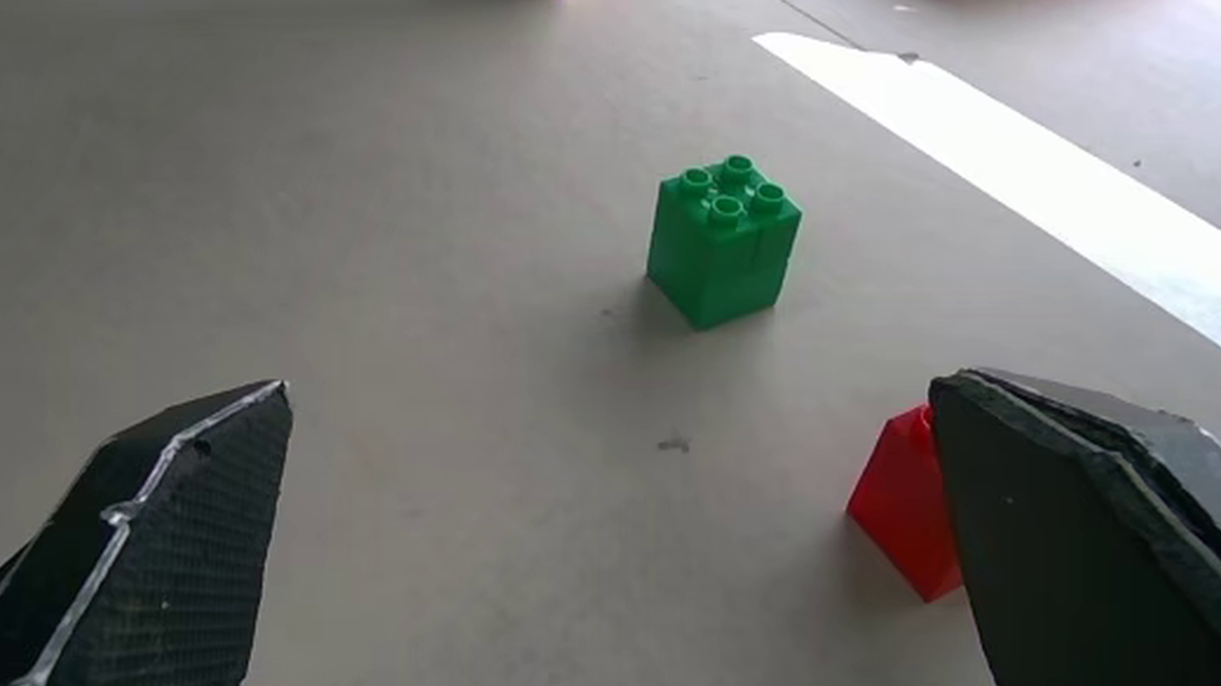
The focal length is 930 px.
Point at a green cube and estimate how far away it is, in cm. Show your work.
Pixel: (722, 223)
Opposite edges: (655, 230), (789, 253)
Size in the image = sqrt((789 - 655)^2 + (253 - 230)^2) = 136 px
True size: about 4.1 cm
Distance = focal length * true size / size in the image = 930 * 4.1 / 136 = 28.0 cm
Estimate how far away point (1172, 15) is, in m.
0.471
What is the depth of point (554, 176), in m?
0.343
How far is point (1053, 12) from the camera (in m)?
0.466
